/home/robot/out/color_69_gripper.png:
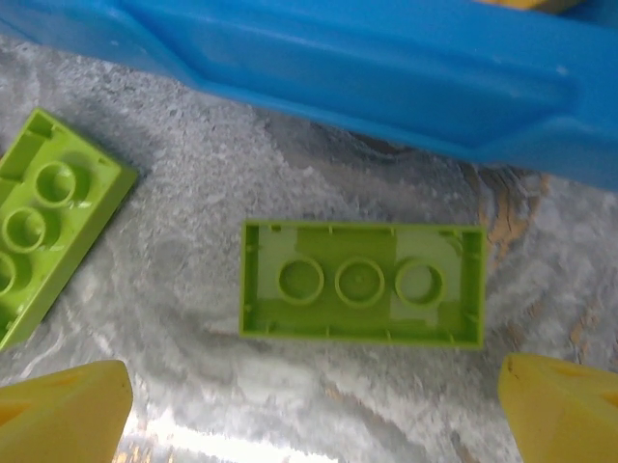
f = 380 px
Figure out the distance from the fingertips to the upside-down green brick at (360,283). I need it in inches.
around 1.0 inches
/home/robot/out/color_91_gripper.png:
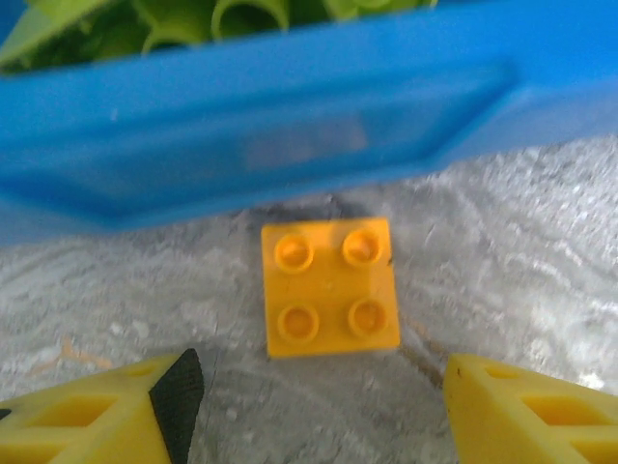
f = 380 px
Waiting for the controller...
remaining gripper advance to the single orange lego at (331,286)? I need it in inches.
around 0.3 inches
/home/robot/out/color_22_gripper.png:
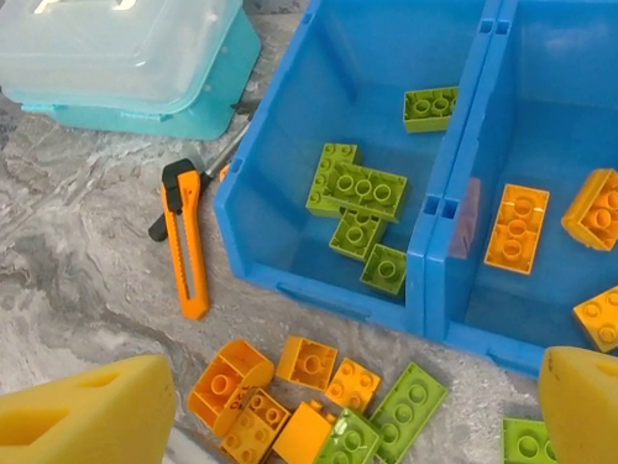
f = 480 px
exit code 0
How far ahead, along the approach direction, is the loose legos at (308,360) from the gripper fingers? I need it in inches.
around 8.1 inches
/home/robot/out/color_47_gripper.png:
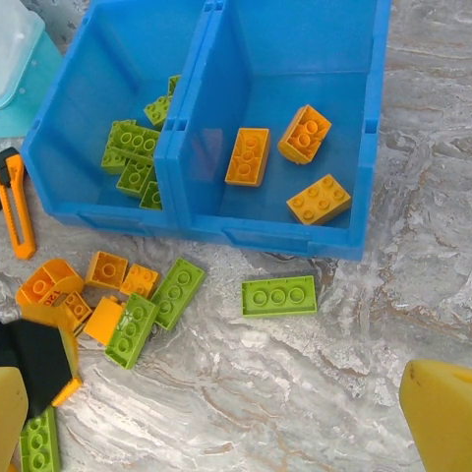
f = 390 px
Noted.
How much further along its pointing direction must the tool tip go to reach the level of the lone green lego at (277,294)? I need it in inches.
around 8.4 inches
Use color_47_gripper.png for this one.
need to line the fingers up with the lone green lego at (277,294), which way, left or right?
right
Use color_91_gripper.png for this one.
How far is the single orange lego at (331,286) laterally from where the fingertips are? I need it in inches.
right: 0.1 inches
